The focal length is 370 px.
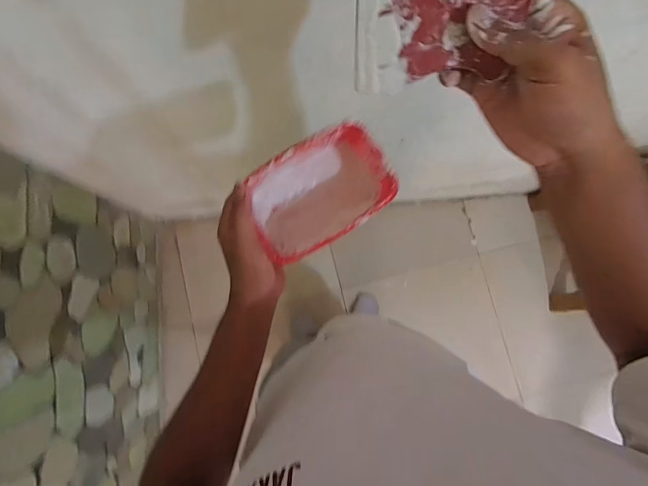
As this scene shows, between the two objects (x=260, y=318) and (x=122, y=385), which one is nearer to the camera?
(x=260, y=318)

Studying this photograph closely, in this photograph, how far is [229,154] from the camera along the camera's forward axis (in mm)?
866

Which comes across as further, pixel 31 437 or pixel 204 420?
pixel 31 437

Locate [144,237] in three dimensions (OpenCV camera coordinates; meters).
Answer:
(-0.691, -0.021, 1.445)

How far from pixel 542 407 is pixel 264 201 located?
5.239 feet

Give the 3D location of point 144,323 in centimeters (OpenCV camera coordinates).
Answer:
(-63.9, 28.6, 133.1)

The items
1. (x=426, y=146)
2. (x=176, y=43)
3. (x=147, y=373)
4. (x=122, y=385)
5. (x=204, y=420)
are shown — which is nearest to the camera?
(x=204, y=420)

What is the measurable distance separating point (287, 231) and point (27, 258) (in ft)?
2.30

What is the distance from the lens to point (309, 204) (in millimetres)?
456

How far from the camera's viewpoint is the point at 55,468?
815mm

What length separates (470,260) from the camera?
161.5 cm

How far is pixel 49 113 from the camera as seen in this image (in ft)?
2.14

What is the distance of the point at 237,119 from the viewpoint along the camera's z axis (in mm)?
735

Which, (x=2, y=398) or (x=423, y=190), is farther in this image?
(x=423, y=190)

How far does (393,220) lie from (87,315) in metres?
1.17

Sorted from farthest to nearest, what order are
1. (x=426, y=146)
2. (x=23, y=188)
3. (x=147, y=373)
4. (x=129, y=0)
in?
(x=426, y=146)
(x=147, y=373)
(x=23, y=188)
(x=129, y=0)

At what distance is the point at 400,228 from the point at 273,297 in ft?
4.24

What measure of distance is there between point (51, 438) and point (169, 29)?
34.16 inches

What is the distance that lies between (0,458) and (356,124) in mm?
863

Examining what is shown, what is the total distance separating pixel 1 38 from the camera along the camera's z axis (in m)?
0.46

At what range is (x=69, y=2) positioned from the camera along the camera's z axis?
430 mm

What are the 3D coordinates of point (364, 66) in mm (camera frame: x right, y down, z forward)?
(29, -128, 272)

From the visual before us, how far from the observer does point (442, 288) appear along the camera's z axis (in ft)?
5.43
